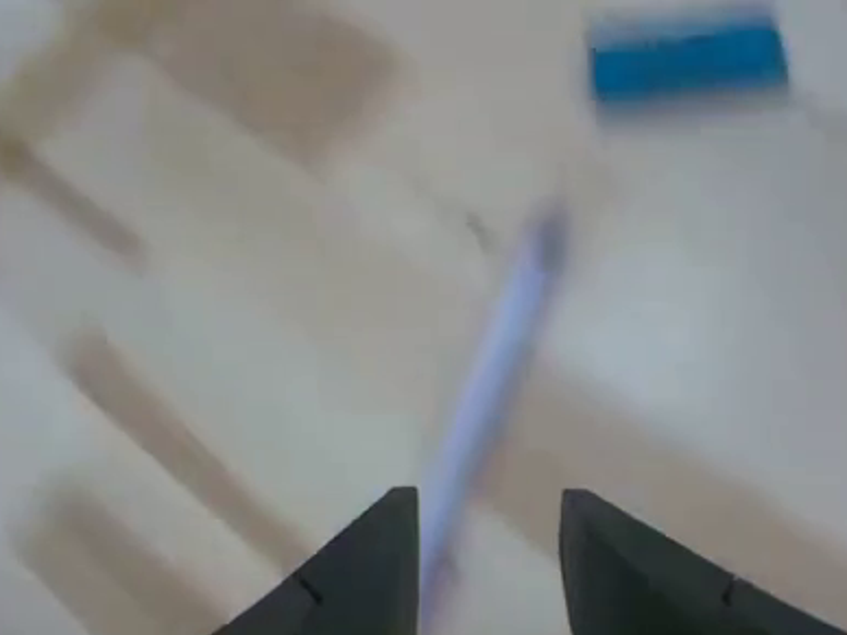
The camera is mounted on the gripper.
Q: How far past the fingertips, in the pointing direction, is the blue eraser (millimetres)? Return JSON.
A: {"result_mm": 110}
Q: pointing at the blue eraser: required horizontal and vertical move
Report lengths in millimetres. Return JSON. Positive means right and up.
A: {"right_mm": 52, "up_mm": 73}
